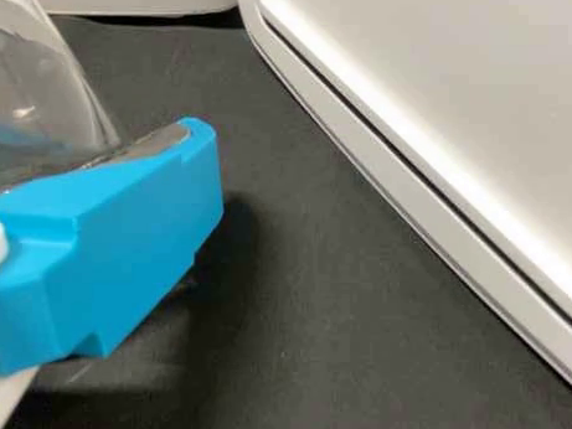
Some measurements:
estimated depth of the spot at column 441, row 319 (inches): 7.0
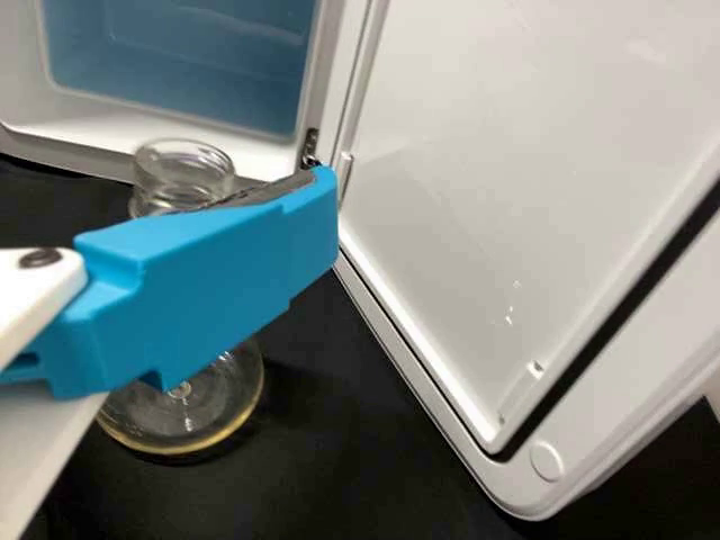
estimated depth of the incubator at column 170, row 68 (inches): 17.9
